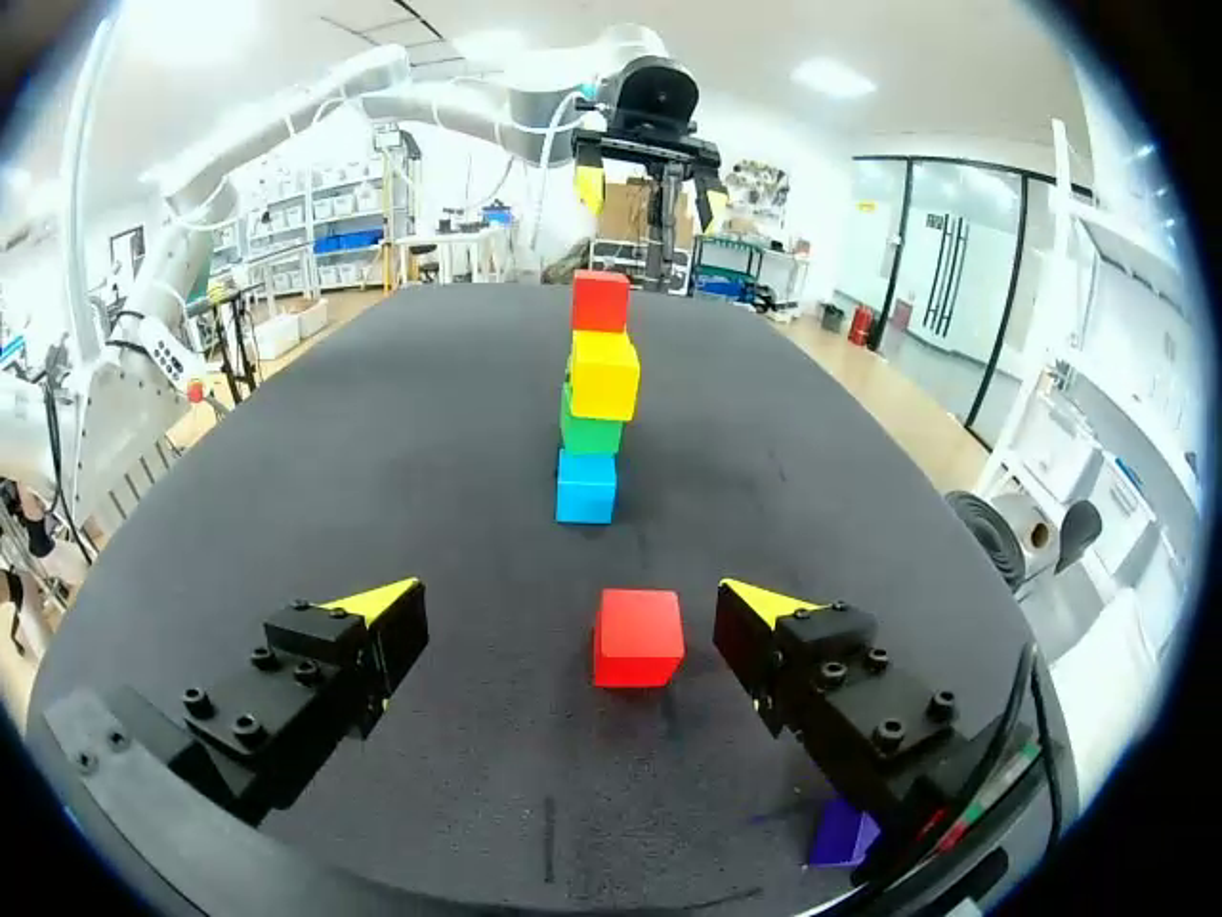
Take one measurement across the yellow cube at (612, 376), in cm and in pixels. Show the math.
Actual size ≈ 3.1 cm
Opposite edges: (571, 376), (638, 376)
Size in pixels = 638 - 571 = 67 px
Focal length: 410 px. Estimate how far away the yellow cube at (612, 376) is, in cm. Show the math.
Distance = focal length * actual size / size in pixels = 410 * 3.1 / 67 = 19.0 cm
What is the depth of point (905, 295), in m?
3.029
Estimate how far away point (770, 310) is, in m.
4.001
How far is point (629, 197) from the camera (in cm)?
347.6
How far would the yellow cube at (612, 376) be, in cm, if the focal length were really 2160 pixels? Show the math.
Distance = focal length * actual size / size in pixels = 2160 * 3.1 / 67 = 99.9 cm
